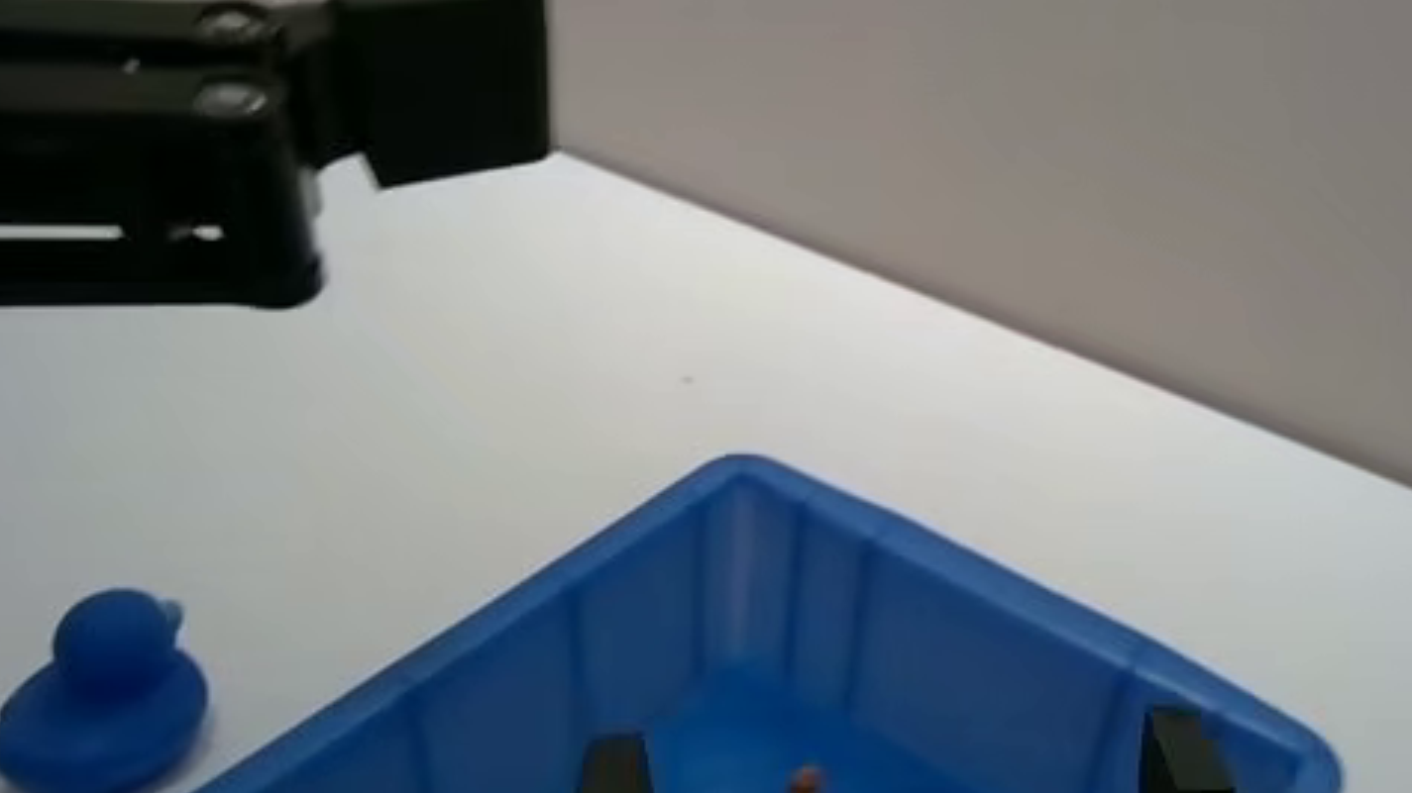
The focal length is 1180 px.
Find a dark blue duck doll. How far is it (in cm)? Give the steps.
Pixel: (96, 699)
Edges: (48, 665), (186, 759)
Size in pixels = sqrt((186 - 48)^2 + (759 - 665)^2) = 167 px
Real size: about 4.1 cm
Distance = focal length * real size / size in pixels = 1180 * 4.1 / 167 = 29.0 cm
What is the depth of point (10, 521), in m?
0.385
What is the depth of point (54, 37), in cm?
8.9
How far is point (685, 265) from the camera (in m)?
0.578
